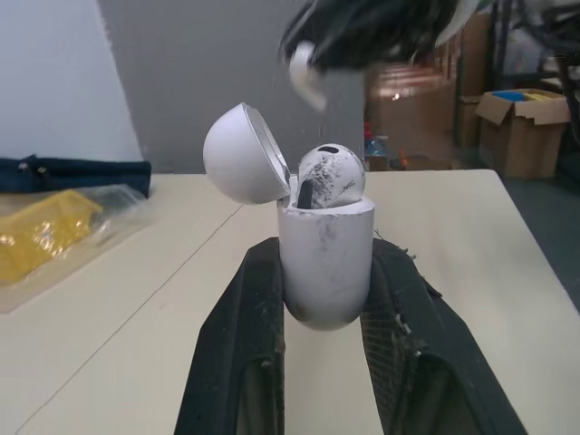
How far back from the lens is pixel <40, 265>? 44.3cm
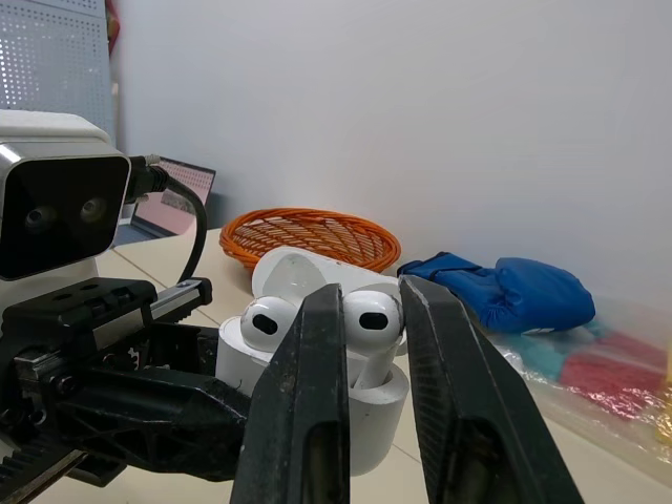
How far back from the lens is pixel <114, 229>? 14.5cm
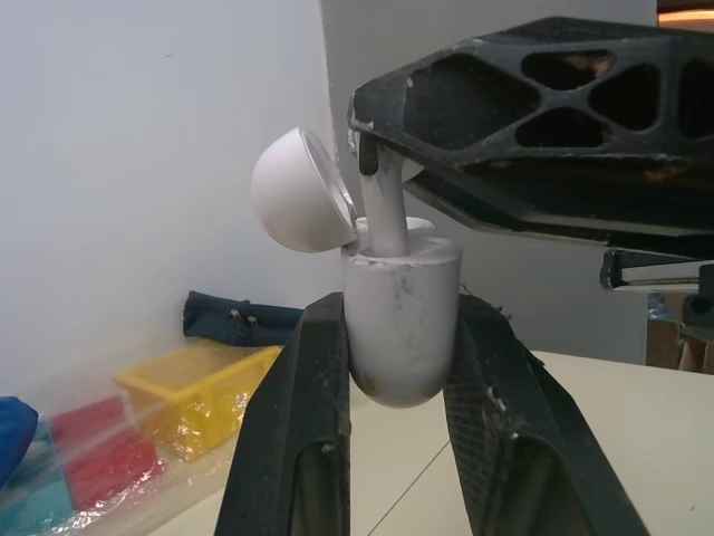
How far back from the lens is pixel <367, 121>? 6.5cm
